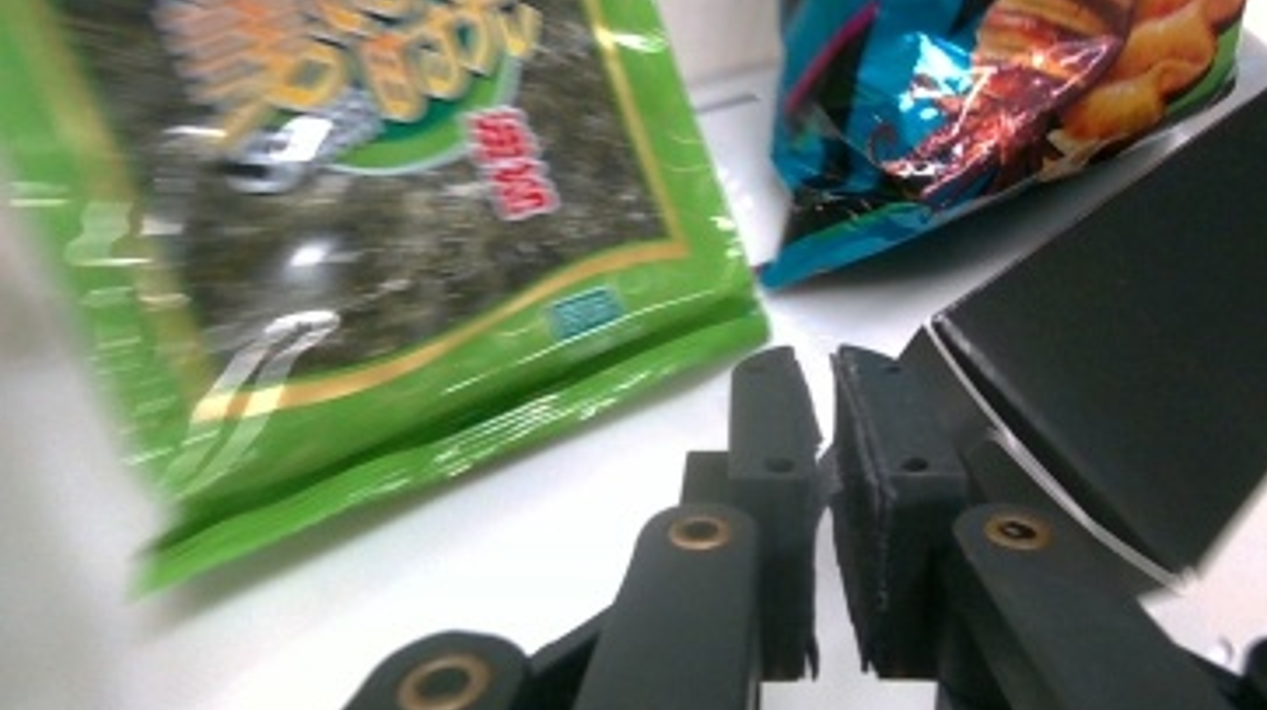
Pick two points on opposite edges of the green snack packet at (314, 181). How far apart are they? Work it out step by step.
Physical size ≈ 10.5 cm
Edges: (57, 276), (668, 51)
Apparent size = √((668 − 57)² + (276 − 51)²) = 651 px
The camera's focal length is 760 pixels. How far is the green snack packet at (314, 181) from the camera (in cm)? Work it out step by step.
Distance from the camera = focal length × physical size ÷ apparent size = 760 × 10.5 ÷ 651 = 12.3 cm
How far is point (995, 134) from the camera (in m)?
0.156
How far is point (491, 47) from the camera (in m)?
0.137
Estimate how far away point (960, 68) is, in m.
0.153
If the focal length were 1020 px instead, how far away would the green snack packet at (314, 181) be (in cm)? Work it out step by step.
Distance from the camera = focal length × physical size ÷ apparent size = 1020 × 10.5 ÷ 651 = 16.5 cm
